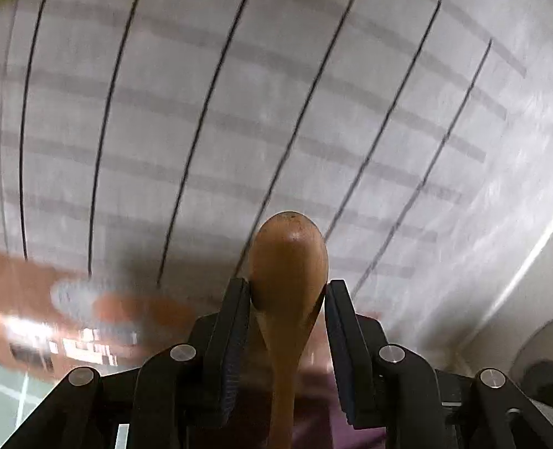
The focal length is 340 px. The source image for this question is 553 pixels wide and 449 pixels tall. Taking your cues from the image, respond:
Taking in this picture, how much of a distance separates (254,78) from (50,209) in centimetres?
11.3

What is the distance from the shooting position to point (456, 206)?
0.624 feet

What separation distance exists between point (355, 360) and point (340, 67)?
0.364ft

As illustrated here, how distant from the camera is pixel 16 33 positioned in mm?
89

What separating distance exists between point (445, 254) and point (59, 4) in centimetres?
25.8

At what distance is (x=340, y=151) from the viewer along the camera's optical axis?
0.500 ft

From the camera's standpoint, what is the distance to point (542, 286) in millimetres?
243

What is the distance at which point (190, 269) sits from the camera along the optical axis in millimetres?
175

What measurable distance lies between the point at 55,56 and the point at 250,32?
0.079 m

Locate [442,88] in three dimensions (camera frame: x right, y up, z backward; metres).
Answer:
(0.081, 0.065, -0.142)

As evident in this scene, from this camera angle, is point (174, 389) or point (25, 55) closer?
point (174, 389)

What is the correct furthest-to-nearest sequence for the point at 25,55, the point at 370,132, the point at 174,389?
the point at 370,132 → the point at 25,55 → the point at 174,389

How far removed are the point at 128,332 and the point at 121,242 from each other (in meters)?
0.072

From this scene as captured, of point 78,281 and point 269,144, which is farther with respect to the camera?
point 78,281

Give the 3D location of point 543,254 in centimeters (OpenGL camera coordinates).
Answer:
(25.0, -3.3, -24.9)

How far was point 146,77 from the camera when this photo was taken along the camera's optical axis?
0.116 m

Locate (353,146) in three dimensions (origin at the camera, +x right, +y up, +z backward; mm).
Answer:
(36, 36, -152)

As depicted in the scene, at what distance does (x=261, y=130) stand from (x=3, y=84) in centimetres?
11.7

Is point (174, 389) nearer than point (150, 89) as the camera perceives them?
Yes

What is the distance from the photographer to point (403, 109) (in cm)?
14.6

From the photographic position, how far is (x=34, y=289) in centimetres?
16.2

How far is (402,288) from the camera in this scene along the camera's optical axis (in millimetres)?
225

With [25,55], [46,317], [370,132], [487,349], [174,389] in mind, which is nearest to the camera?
[174,389]
